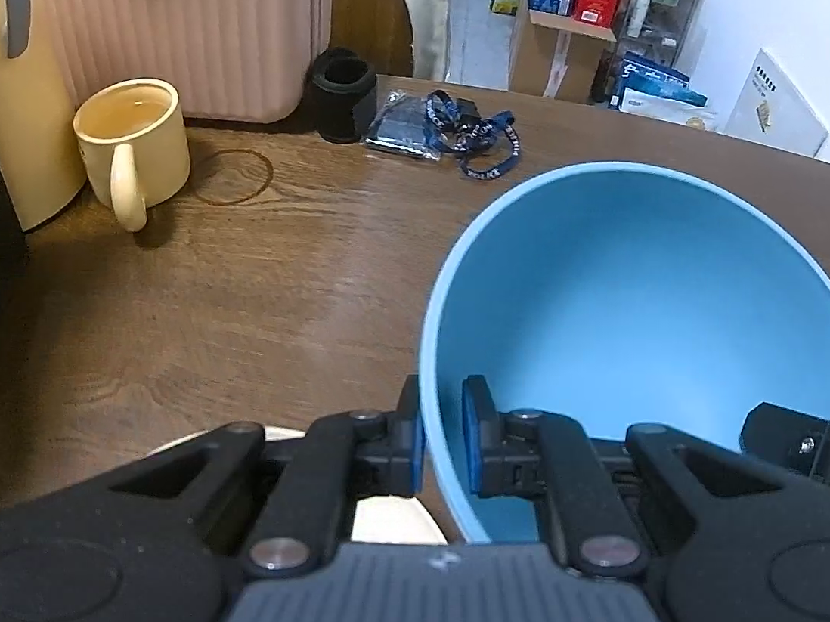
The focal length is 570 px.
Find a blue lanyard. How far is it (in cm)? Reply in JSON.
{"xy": [456, 129], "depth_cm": 54.8}
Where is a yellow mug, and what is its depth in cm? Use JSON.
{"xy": [124, 177], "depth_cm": 37.2}
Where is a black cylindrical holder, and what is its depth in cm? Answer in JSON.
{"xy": [342, 85], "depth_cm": 49.0}
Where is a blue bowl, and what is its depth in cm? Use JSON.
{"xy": [611, 296], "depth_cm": 20.0}
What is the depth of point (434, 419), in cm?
11.6
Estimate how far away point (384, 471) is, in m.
0.10
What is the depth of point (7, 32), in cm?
28.6
